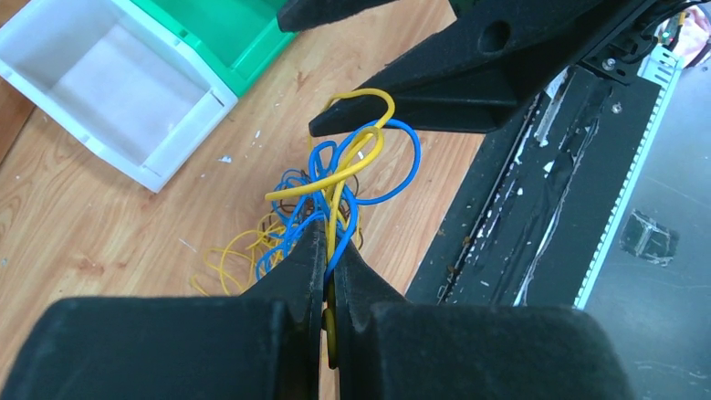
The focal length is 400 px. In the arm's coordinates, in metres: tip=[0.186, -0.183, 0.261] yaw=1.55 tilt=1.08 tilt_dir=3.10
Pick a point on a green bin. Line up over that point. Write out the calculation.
Green bin: pixel (214, 0)
Spot straight below the gripper: (323, 256)
Error right in the image ≈ -0.126 m
Error up in the image ≈ 0.275 m
Image right, in the arm's axes = (cos(yaw), sin(yaw)) = (cos(1.55), sin(1.55)) = (0.021, 1.000)
Image up, in the arm's axes = (-sin(yaw), cos(yaw)) = (-1.000, 0.021)
Move = error right × image right + error up × image up = -0.126 × (0.021, 1.000) + 0.275 × (-1.000, 0.021) = (-0.278, -0.120) m
Target = tip + move = (0.186, -0.183) + (-0.278, -0.120) = (-0.092, -0.303) m
Length of the move = √((-0.278)² + (-0.120)²) = 0.303 m
Lined up before moving (within 0.02 m)? 0.303 ≥ 0.02, so no
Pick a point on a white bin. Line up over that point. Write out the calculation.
White bin: pixel (86, 55)
Spot straight below the gripper: (323, 256)
Error right in the image ≈ -0.256 m
Error up in the image ≈ 0.204 m
Image right, in the arm's axes = (cos(yaw), sin(yaw)) = (cos(1.55), sin(1.55)) = (0.021, 1.000)
Image up, in the arm's axes = (-sin(yaw), cos(yaw)) = (-1.000, 0.021)
Move = error right × image right + error up × image up = -0.256 × (0.021, 1.000) + 0.204 × (-1.000, 0.021) = (-0.209, -0.252) m
Target = tip + move = (0.186, -0.183) + (-0.209, -0.252) = (-0.023, -0.435) m
Length of the move = √((-0.209)² + (-0.252)²) = 0.327 m
Lined up before moving (within 0.02 m)? 0.327 ≥ 0.02, so no
